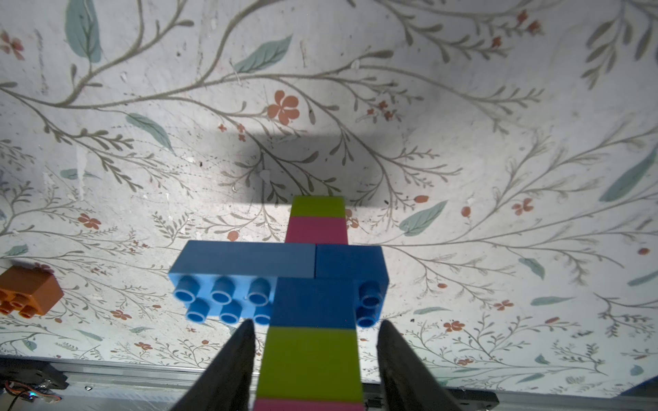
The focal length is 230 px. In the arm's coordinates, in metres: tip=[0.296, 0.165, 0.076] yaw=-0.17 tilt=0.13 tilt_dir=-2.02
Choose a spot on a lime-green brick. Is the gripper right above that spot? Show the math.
Lime-green brick: pixel (309, 206)
Spot straight below the gripper: (325, 219)
Gap right in the picture ~ -0.010 m
Gap up in the picture ~ 0.018 m
Picture right, in the arm's axes = (cos(yaw), sin(yaw)) = (cos(-0.17), sin(-0.17)) = (0.986, -0.169)
Picture up, in the arm's axes = (-sin(yaw), cos(yaw)) = (0.169, 0.986)
Move = gap right * picture right + gap up * picture up = -0.010 * (0.986, -0.169) + 0.018 * (0.169, 0.986) = (-0.007, 0.019) m
New position = tip + move = (0.296, 0.165) + (-0.007, 0.019) = (0.289, 0.184) m
Distance to move = sqrt((-0.007)**2 + 0.019**2) = 0.02025 m
Lined up (within 0.02 m)? 0.02025 >= 0.02, so no
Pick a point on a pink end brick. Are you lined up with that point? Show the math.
Pink end brick: pixel (309, 230)
Spot straight below the gripper: (325, 219)
Gap right in the picture ~ -0.008 m
Gap up in the picture ~ 0.017 m (measured parallel to the ground, though from here the point appears below the landing spot)
Picture right, in the arm's axes = (cos(yaw), sin(yaw)) = (cos(-0.17), sin(-0.17)) = (0.986, -0.169)
Picture up, in the arm's axes = (-sin(yaw), cos(yaw)) = (0.169, 0.986)
Move = gap right * picture right + gap up * picture up = -0.008 * (0.986, -0.169) + 0.017 * (0.169, 0.986) = (-0.005, 0.018) m
New position = tip + move = (0.296, 0.165) + (-0.005, 0.018) = (0.291, 0.183) m
Distance to move = sqrt((-0.005)**2 + 0.018**2) = 0.019 m
Lined up (within 0.02 m)? 0.019 < 0.02, so yes
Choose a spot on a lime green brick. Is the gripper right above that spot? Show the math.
Lime green brick: pixel (309, 369)
Spot straight below the gripper: (325, 219)
Gap right in the picture ~ -0.004 m
Gap up in the picture ~ 0.015 m (measured parallel to the ground, though from here the point appears below the landing spot)
Picture right, in the arm's axes = (cos(yaw), sin(yaw)) = (cos(-0.17), sin(-0.17)) = (0.986, -0.169)
Picture up, in the arm's axes = (-sin(yaw), cos(yaw)) = (0.169, 0.986)
Move = gap right * picture right + gap up * picture up = -0.004 * (0.986, -0.169) + 0.015 * (0.169, 0.986) = (-0.001, 0.015) m
New position = tip + move = (0.296, 0.165) + (-0.001, 0.015) = (0.295, 0.180) m
Distance to move = sqrt((-0.001)**2 + 0.015**2) = 0.015 m
Lined up (within 0.02 m)? 0.015 < 0.02, so yes
